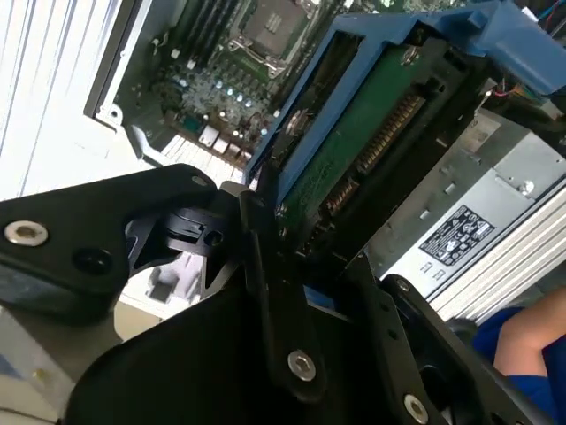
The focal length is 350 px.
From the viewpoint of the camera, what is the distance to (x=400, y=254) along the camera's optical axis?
0.393 meters

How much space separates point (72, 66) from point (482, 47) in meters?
0.471

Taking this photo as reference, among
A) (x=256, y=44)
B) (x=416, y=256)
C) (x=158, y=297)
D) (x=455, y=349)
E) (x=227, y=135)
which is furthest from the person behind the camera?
(x=158, y=297)

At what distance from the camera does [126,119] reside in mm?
325

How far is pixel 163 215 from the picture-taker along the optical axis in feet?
0.319

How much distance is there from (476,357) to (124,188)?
10.8cm

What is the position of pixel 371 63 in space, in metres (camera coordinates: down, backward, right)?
(-0.049, -0.116, 0.030)

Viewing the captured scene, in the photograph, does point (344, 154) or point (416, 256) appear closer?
point (344, 154)

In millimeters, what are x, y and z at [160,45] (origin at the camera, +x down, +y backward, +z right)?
(-187, -394, -137)

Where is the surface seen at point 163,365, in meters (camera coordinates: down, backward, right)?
(0.027, -0.062, -0.021)

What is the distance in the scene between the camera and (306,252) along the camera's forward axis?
0.113 meters

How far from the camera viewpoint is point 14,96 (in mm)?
464

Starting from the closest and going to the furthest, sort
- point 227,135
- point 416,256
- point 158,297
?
point 416,256 < point 227,135 < point 158,297

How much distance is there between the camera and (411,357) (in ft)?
0.274

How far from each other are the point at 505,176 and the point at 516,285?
156 mm

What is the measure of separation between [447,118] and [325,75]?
83 millimetres

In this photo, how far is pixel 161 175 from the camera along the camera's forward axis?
102mm

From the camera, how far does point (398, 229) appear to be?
0.417 m

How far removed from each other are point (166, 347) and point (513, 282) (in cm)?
45.7

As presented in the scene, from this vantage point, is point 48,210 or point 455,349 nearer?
point 48,210

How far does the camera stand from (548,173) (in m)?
0.335

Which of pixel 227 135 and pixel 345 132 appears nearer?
pixel 345 132

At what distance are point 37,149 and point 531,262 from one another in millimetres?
663
